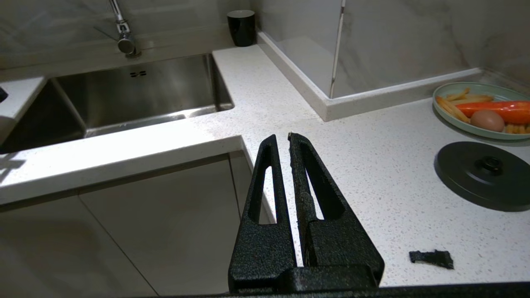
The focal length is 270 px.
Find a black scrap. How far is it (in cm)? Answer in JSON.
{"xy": [439, 258], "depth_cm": 33.7}
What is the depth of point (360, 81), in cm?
54.9
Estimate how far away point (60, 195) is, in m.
0.53
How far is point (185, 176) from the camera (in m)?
0.59
